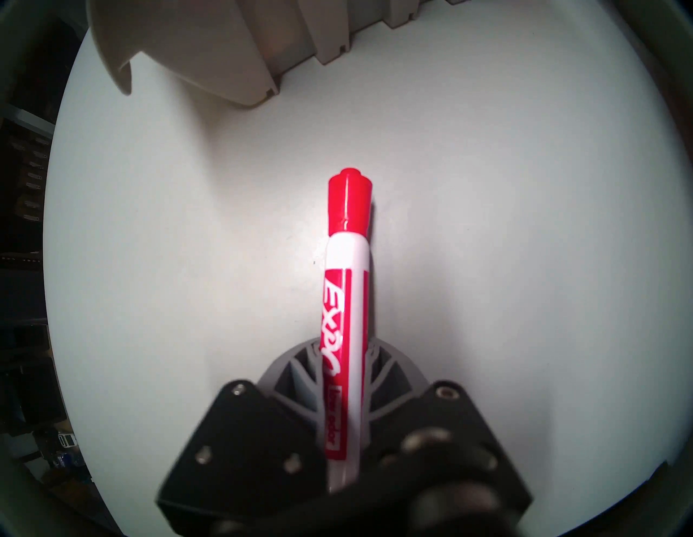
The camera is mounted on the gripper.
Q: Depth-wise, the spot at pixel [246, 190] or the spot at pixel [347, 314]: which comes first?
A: The spot at pixel [347, 314]
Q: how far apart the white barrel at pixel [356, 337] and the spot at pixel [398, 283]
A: Roughly 3.3 cm
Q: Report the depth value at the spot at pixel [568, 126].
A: Roughly 11.0 cm
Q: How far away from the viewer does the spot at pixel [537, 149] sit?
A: Roughly 11.2 cm
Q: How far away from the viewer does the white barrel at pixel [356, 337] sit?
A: Roughly 9.6 cm
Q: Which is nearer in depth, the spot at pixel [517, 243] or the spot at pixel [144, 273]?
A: The spot at pixel [517, 243]
